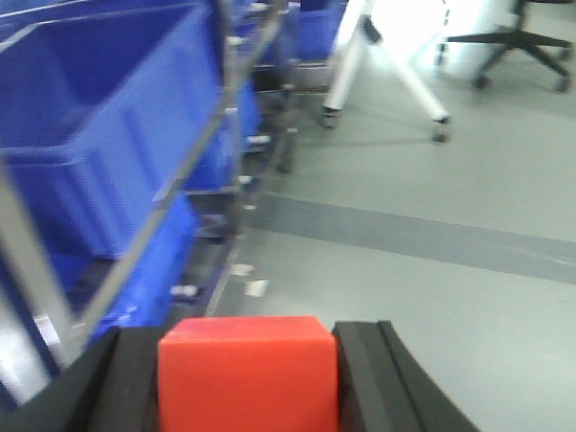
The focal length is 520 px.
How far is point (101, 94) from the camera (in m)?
1.07
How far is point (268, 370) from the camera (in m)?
0.10
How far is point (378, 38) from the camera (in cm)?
189.0
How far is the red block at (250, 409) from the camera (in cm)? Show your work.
Physical size ≈ 3.4 cm
Edges: (159, 411), (336, 409)
Size in the image = √((336 - 159)² + (411 - 409)²) = 177 px
Depth = focal length · physical size / size in the image = 520 · 3.4 / 177 = 10.0 cm
